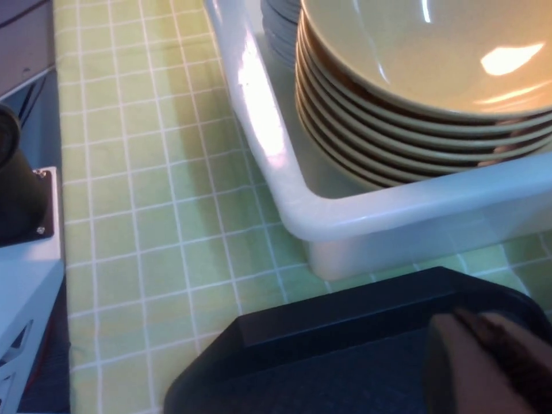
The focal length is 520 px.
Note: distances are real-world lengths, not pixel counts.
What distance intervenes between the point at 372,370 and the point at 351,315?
0.047 m

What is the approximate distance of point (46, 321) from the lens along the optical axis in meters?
0.513

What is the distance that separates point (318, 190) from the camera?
0.487 metres

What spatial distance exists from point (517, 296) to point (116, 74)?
0.484 m

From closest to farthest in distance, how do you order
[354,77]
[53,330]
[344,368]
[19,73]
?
[354,77], [344,368], [53,330], [19,73]

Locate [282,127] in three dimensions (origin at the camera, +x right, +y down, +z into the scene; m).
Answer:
(0.004, -0.056, 0.366)

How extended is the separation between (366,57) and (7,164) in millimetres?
308

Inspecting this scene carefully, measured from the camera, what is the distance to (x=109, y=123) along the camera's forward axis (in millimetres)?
568

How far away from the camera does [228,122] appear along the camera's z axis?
0.566 meters

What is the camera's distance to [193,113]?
1.885 ft

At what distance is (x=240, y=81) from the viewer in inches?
15.77

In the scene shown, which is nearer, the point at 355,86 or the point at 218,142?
the point at 355,86

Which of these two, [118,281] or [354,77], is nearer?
[354,77]

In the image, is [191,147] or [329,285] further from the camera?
[191,147]

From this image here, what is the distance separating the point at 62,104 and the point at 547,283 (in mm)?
521

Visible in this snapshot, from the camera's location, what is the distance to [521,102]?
357mm

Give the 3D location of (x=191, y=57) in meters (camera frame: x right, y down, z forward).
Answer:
(-0.101, -0.179, 0.629)

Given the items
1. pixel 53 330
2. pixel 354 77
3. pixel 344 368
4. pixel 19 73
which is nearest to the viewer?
pixel 354 77

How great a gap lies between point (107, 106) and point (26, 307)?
0.233 m

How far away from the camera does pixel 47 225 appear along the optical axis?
493mm

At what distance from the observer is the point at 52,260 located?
1.583 feet

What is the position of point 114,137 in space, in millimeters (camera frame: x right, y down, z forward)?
(-172, -74, 557)

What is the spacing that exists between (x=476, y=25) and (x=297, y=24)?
0.555 feet
